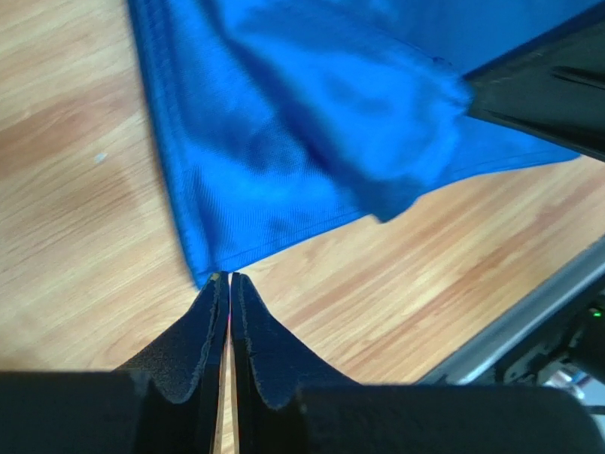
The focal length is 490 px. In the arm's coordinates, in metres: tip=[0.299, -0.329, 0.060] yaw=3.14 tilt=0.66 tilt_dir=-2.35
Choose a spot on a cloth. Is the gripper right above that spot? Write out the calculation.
Cloth: pixel (310, 47)
Where the gripper would land: (170, 227)
Offset right in the picture: about 0.056 m
Offset up in the picture: about 0.064 m
Picture right, in the arm's axes = (cos(yaw), sin(yaw)) = (cos(3.14), sin(3.14)) = (-1.000, 0.002)
Picture up, in the arm's axes = (-sin(yaw), cos(yaw)) = (-0.002, -1.000)
Move = offset right * picture right + offset up * picture up = 0.056 * (-1.000, 0.002) + 0.064 * (-0.002, -1.000) = (-0.056, -0.064) m
Target = tip + move = (0.299, -0.329) + (-0.056, -0.064) = (0.243, -0.393) m
Distance to move = sqrt((-0.056)^2 + (-0.064)^2) = 0.085 m
Lined up (within 0.02 m)? 0.085 >= 0.02, so no
